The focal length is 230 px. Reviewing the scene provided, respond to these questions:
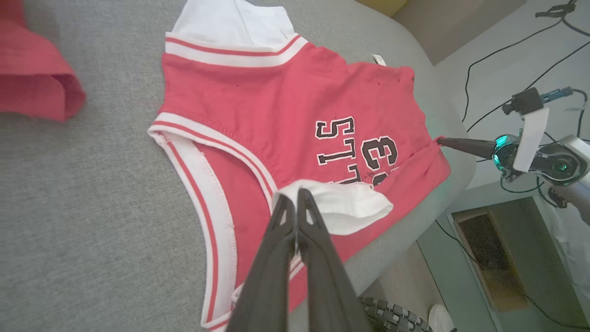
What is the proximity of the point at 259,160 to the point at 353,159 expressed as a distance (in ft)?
0.408

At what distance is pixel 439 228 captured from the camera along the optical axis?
860 millimetres

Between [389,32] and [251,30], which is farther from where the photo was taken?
[389,32]

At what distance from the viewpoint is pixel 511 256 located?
0.758 metres

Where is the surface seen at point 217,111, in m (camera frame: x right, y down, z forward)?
(-0.065, -0.054, 0.189)

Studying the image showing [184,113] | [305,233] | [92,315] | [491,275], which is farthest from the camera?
[491,275]

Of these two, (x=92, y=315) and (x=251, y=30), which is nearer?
(x=92, y=315)

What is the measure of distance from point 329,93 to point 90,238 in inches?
9.83

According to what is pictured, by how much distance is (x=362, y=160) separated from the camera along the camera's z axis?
28.4 centimetres

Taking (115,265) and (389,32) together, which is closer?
(115,265)

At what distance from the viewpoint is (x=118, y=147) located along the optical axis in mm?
145

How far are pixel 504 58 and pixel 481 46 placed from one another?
9.5cm

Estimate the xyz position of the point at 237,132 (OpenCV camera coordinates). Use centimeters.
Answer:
(-4.9, -3.8, 19.4)

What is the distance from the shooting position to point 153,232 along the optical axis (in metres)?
0.145

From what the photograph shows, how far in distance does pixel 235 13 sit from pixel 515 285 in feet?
3.848

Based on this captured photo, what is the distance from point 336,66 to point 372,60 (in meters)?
0.156

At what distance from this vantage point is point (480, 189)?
0.781m

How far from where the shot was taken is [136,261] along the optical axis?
0.136 meters

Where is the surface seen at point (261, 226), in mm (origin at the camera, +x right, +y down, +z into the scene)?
(-28, 41, 186)

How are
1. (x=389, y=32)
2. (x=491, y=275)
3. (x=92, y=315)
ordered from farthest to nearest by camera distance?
(x=491, y=275), (x=389, y=32), (x=92, y=315)

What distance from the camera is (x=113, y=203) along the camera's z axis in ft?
0.447

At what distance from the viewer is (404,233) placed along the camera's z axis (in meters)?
0.331

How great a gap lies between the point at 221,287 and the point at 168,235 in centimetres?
5.2
